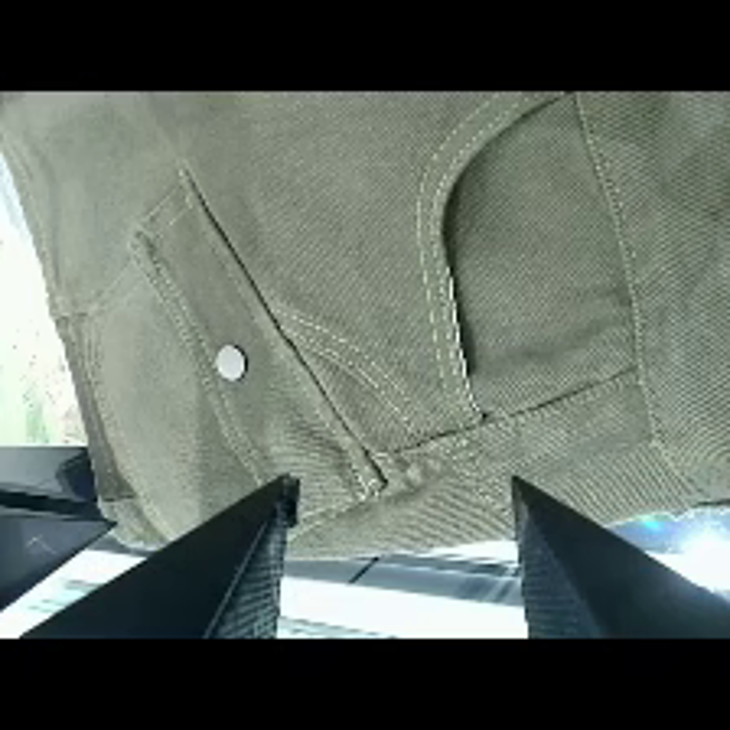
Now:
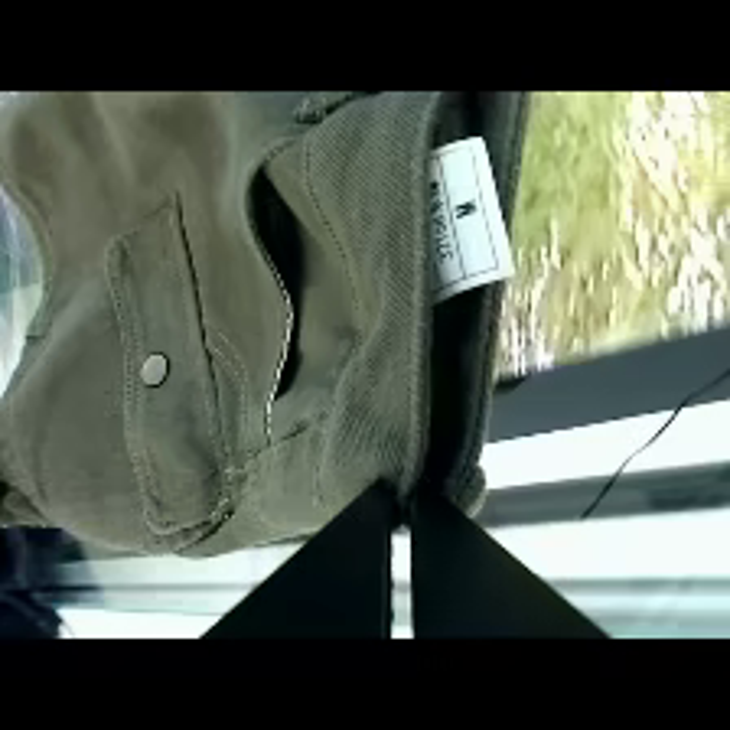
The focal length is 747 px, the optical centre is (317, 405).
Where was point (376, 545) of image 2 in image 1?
on the gripper
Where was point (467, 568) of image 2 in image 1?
on the gripper
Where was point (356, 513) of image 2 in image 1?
on the gripper
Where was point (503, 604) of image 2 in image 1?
on the gripper
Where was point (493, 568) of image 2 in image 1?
on the gripper
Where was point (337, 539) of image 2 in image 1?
on the gripper
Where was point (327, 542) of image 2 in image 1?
on the gripper
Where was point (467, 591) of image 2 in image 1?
on the gripper
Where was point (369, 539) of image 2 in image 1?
on the gripper
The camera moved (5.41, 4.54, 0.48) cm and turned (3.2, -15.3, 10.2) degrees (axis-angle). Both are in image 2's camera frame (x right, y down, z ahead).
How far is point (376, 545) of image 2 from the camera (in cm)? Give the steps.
Match in image 1: it moves with the camera, so can't triangulate
Depth by eye ≈ 12.8 cm
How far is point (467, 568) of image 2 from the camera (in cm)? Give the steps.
Match in image 1: it moves with the camera, so can't triangulate
Depth by eye ≈ 11.9 cm
